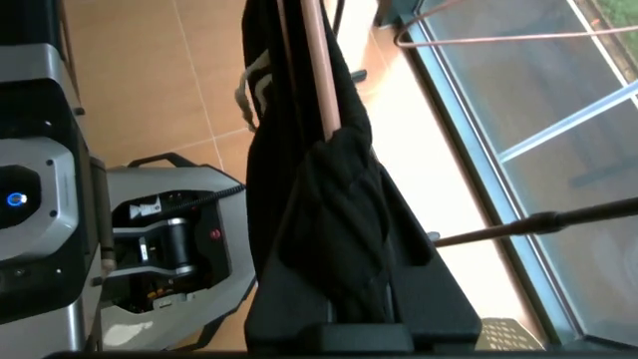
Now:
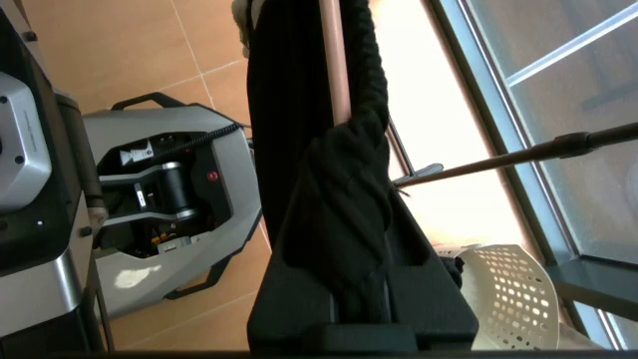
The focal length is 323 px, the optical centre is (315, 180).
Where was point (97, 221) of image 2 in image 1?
[105, 272]
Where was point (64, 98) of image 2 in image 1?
[95, 160]
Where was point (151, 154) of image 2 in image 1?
[158, 209]
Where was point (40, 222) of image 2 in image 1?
[59, 271]
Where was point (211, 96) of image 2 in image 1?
[221, 158]
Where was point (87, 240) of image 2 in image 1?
[97, 290]
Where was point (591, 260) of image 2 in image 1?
[597, 342]
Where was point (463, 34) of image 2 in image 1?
[456, 113]
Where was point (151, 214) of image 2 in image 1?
[151, 269]
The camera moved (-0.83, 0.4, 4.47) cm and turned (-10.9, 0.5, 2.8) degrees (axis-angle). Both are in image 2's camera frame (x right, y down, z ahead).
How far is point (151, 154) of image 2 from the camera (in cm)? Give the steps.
Same point in image 1: (158, 209)
Lens distortion: small
Corrected for the turn = (158, 209) rotated by (10.9, -0.5, -2.8) degrees = (155, 155)
Disparity in x = 155 − 151 = 4 px, too small to triangulate
Estimated depth ≈ 91.8 cm
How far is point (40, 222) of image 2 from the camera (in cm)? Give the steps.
Same point in image 1: (59, 271)
Lens distortion: small
Corrected for the turn = (59, 271) rotated by (10.9, -0.5, -2.8) degrees = (67, 220)
Disparity in x = 67 − 40 = 27 px
Pixels from centre = 67 − 315 = -248 px
Depth = (focal length × move right − pixels from centre × move ahead) ÷ disparity = (323 × (-0.83) − (-248) × 4.47) ÷ 27 = (-268.09 − (-1108.56)) ÷ 27 = 840.47 ÷ 27 = 31.1 cm
